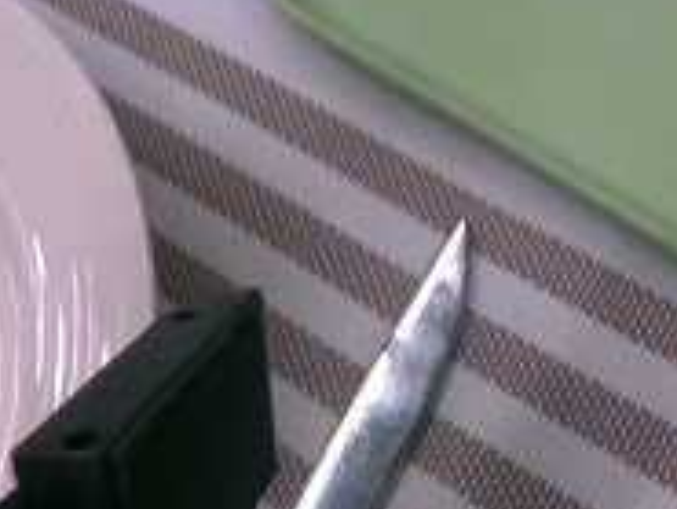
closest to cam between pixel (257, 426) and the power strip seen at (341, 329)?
I'd need a view that shows the power strip, and this one doesn't.

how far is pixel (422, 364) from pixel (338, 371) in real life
2.0 centimetres

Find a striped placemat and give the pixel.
(605, 477)

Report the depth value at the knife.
17.3 centimetres

